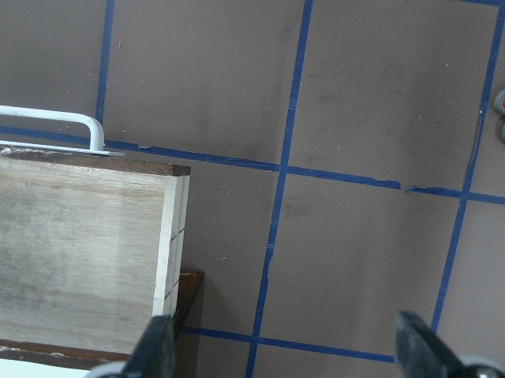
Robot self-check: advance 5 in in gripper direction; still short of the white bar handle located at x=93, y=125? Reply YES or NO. YES.
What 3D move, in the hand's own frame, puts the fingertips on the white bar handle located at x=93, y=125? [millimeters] Move the gripper 153 mm left, 97 mm up and 167 mm forward.
